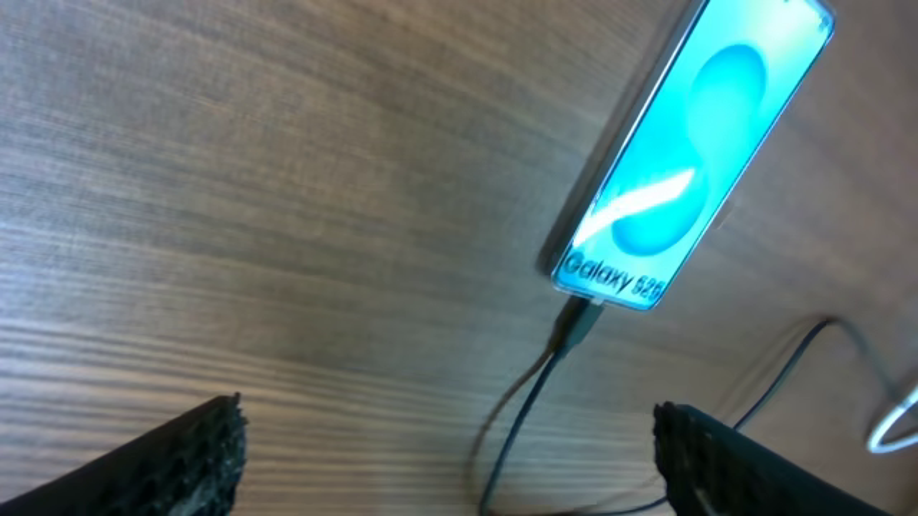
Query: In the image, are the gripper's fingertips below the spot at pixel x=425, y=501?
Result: No.
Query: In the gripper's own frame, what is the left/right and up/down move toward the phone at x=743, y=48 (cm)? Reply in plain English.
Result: Slide 11.2 centimeters right and 6.7 centimeters up.
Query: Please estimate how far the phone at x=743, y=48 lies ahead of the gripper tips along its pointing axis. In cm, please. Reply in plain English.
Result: It's 12.8 centimeters.
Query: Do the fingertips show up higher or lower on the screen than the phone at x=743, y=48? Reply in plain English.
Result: In the image, the fingertips appear lower than the phone at x=743, y=48.
